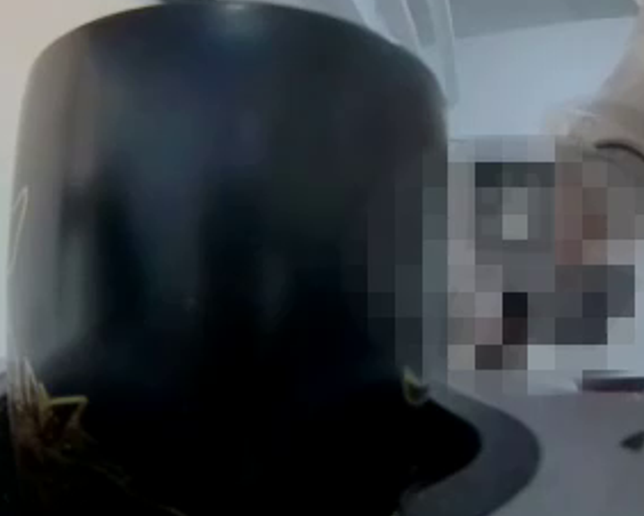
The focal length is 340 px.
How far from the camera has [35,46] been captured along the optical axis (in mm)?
544

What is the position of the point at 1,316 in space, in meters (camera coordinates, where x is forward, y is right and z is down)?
(0.569, -0.698, 0.176)

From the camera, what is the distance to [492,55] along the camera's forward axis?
2.482m

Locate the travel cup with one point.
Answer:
(234, 281)

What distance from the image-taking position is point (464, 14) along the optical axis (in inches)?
99.40

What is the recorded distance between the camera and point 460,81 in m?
2.588

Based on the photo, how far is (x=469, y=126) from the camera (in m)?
2.584

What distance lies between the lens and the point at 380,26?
1668 mm

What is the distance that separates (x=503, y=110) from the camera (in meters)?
2.484

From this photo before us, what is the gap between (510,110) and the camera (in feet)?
8.087
